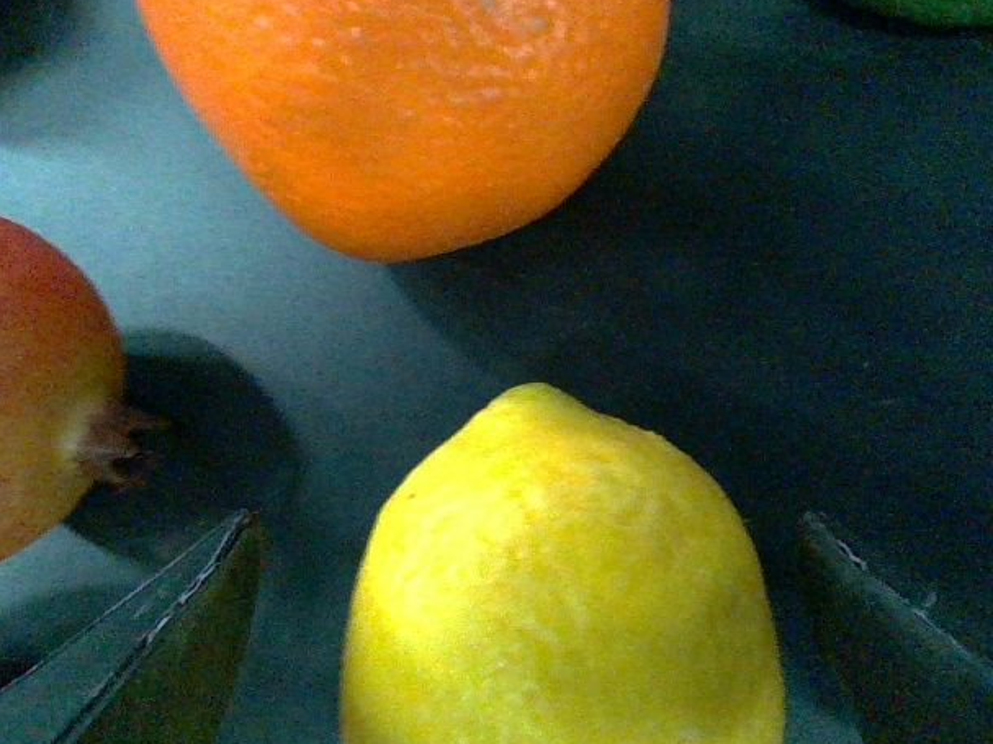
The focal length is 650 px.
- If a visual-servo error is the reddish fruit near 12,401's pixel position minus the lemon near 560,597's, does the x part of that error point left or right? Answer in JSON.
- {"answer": "left"}
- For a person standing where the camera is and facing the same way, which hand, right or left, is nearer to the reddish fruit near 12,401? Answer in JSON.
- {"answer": "left"}
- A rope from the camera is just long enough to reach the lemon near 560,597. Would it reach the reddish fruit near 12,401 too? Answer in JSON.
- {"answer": "no"}
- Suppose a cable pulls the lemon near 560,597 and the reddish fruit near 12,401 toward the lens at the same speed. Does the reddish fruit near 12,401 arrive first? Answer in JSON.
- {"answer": "no"}
